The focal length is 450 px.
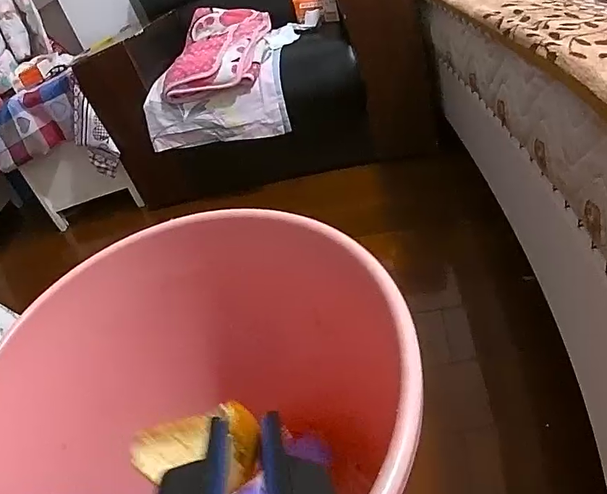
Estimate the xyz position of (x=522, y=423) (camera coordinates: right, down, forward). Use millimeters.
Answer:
(350, 255, 594)

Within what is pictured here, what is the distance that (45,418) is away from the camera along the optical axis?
0.212m

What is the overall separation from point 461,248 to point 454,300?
5.75 inches

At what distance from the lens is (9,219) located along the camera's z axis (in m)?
1.800

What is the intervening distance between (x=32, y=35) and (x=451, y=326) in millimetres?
1679

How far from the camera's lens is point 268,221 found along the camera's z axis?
22.9cm

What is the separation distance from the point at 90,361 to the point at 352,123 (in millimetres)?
1013

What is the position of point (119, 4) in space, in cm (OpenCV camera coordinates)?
(-67.9, -99.8, 148.5)

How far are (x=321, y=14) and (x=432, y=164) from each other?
53.5cm

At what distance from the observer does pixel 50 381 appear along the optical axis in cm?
22.2

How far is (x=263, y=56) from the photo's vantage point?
3.499 ft

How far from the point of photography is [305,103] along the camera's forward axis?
108.4cm

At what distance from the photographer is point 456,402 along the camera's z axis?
2.157ft

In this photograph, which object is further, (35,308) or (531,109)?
(531,109)

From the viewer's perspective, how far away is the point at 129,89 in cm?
109.3

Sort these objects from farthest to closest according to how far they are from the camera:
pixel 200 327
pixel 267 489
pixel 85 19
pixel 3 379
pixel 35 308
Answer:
pixel 85 19 → pixel 200 327 → pixel 35 308 → pixel 3 379 → pixel 267 489

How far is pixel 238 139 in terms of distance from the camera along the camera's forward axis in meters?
1.113

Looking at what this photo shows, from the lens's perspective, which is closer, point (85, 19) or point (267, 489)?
point (267, 489)

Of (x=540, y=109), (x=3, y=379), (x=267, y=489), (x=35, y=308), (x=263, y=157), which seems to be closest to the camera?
(x=267, y=489)

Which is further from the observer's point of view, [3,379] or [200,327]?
[200,327]

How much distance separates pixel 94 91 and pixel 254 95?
17.87 inches

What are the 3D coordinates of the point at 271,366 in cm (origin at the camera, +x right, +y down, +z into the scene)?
(-2.1, 8.0, 29.4)

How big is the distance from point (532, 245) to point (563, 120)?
0.869 feet
